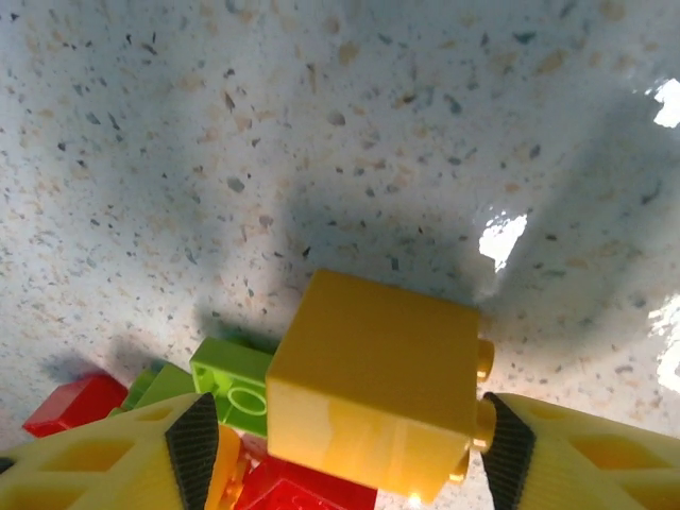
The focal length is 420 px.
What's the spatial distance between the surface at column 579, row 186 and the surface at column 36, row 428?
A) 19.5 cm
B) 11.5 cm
A
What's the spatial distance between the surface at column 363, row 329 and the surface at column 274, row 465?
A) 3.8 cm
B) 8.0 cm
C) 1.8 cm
B
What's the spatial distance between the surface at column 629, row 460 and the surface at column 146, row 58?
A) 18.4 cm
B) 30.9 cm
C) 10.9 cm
C
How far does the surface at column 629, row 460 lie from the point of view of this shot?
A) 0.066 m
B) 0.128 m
A
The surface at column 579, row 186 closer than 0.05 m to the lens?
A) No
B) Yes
A
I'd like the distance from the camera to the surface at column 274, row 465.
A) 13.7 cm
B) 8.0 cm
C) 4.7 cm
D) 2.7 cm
A
